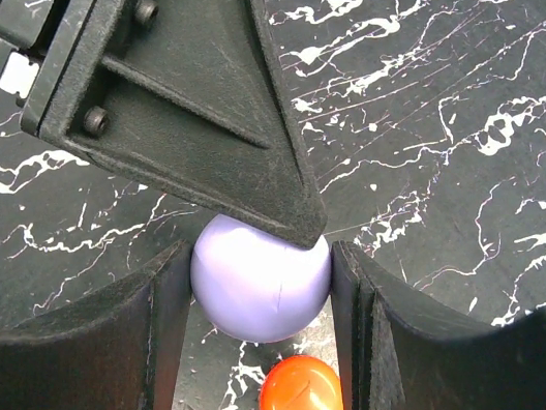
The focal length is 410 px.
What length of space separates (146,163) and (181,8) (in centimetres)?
4.1

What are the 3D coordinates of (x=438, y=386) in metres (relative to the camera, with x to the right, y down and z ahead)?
(0.024, 0.026, 0.057)

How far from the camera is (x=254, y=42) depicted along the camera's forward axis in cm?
10.9

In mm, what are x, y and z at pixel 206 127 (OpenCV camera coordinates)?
(-18, -21, 113)

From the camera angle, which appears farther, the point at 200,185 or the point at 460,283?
the point at 460,283

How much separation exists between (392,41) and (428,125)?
8.1cm

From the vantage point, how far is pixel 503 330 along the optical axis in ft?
0.135

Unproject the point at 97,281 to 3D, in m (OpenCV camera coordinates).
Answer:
(-0.113, 0.049, 0.265)

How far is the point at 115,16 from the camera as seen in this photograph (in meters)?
0.091

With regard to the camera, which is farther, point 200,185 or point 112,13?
point 200,185

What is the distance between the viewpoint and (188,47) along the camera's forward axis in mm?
107

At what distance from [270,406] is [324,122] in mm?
196

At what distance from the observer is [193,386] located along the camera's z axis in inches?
9.67

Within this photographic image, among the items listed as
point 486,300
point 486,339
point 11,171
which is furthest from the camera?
point 11,171

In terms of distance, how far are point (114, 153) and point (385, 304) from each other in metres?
0.077

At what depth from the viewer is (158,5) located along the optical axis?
10.3 cm

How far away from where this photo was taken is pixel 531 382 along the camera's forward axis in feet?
0.135

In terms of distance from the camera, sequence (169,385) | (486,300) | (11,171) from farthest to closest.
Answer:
(11,171), (486,300), (169,385)

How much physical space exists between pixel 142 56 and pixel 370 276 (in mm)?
82

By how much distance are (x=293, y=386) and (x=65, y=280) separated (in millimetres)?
159

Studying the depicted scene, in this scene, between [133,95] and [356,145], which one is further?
[356,145]

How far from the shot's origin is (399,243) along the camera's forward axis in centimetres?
27.7

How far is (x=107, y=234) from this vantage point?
10.81 inches
